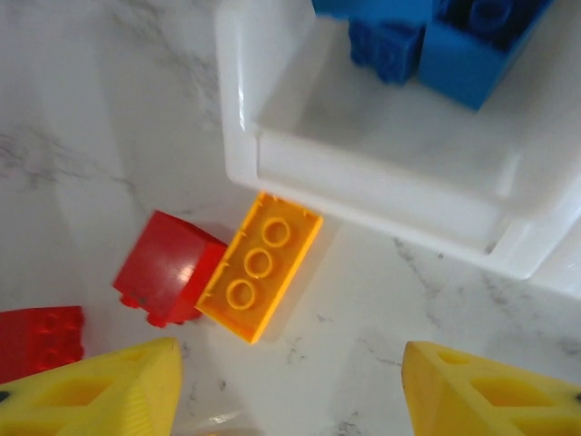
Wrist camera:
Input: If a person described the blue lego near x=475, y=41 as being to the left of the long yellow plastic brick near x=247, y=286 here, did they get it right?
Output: No
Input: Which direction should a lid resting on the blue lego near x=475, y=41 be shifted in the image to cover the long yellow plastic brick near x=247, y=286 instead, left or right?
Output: Left
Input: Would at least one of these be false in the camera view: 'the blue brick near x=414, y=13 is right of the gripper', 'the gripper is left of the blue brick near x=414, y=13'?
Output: No
